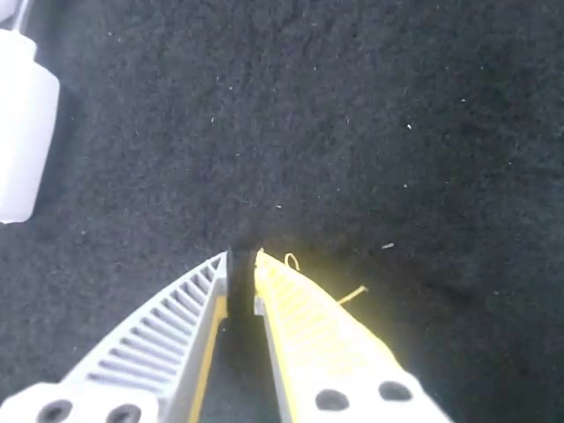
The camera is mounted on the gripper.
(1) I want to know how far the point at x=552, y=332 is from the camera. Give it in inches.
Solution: 5.2 inches
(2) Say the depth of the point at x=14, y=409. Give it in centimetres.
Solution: 6.6 centimetres
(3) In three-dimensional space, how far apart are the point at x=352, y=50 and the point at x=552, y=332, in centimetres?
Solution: 11.5 centimetres
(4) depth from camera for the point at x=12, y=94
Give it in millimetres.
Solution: 121 millimetres
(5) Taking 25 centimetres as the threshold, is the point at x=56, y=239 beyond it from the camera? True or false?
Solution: False
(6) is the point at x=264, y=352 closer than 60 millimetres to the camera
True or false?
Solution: False
